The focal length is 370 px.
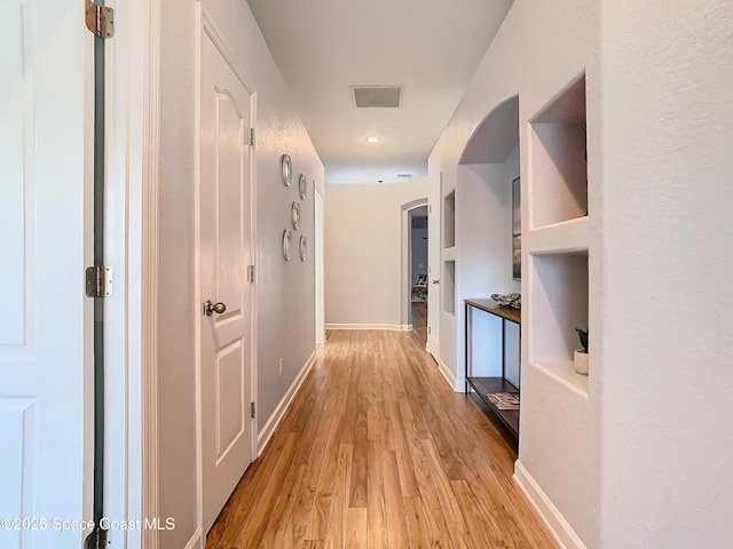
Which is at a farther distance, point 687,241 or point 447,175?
point 447,175

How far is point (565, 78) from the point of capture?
148 centimetres

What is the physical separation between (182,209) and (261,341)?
3.71 feet

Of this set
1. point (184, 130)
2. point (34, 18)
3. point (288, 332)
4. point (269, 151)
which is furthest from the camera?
point (288, 332)

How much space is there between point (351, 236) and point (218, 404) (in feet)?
17.2

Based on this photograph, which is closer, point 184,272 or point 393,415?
point 184,272

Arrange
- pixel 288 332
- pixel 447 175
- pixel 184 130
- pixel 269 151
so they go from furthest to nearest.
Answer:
pixel 447 175 > pixel 288 332 > pixel 269 151 > pixel 184 130

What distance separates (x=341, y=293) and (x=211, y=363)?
5.18 m

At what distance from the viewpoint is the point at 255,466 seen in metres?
2.04

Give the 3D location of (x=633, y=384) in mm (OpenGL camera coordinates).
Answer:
(853, -353, -1174)

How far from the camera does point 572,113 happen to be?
1.68 meters

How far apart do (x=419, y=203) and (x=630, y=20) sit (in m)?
5.24

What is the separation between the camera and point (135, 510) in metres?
1.07

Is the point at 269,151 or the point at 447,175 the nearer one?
the point at 269,151

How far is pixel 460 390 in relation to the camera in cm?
329

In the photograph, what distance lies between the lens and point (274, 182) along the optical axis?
2561 mm

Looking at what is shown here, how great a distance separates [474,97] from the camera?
111 inches

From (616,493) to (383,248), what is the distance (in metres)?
5.61

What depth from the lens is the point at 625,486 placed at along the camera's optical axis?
3.88 ft

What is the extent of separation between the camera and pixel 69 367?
1034 millimetres

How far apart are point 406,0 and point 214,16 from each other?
125 centimetres

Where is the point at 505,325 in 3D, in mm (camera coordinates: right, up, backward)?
(1186, -434, -3135)

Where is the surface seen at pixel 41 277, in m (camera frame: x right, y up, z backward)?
(-0.92, -0.01, -1.04)
